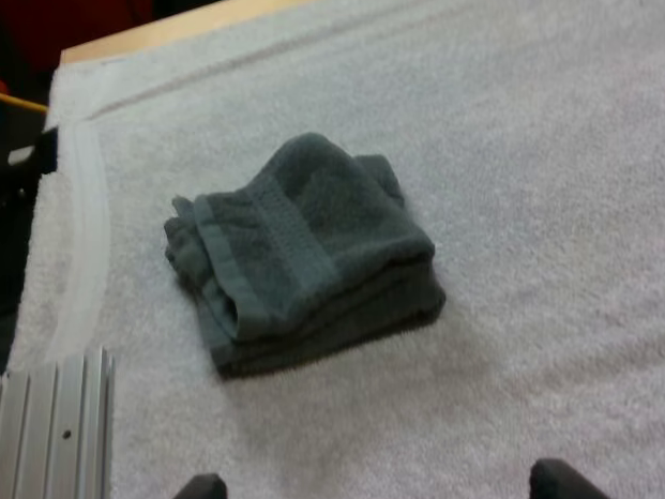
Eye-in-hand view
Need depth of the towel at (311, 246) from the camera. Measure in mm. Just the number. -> 393
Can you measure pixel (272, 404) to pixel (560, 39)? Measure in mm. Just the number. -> 329
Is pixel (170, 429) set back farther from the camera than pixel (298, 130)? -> No.
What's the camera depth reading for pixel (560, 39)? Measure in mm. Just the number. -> 475
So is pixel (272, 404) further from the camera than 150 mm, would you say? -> Yes.
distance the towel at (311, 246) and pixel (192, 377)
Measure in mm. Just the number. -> 105
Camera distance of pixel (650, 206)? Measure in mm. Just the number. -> 383
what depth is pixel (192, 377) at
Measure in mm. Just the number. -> 389
